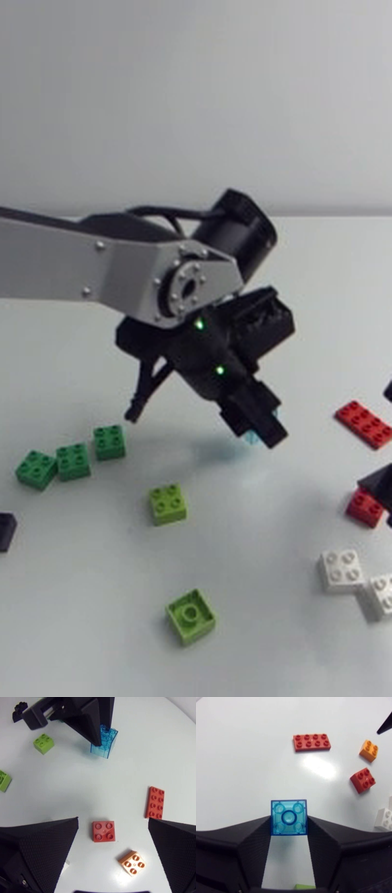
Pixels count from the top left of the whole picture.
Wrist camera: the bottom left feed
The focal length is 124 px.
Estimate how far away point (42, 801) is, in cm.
18.1
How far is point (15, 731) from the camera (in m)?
0.21
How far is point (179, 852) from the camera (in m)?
0.06
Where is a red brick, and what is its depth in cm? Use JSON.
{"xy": [103, 831], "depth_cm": 17.2}
